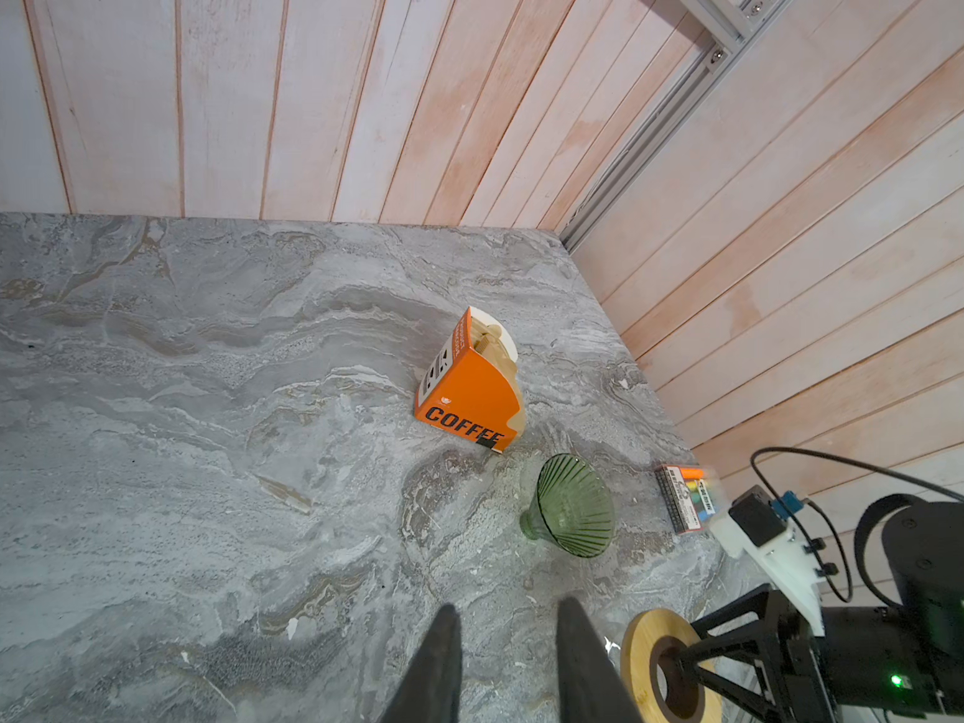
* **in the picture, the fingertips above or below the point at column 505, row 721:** Above.
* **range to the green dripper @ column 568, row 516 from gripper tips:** 13.8 inches.
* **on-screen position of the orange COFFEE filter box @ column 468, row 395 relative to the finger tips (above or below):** Above.
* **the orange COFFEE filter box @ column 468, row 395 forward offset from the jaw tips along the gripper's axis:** 12.0 inches.
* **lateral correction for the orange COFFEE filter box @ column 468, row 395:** Left.
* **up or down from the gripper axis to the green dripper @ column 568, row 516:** Down.
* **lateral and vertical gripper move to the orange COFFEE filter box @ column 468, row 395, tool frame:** Left 1.4 inches and down 4.2 inches.
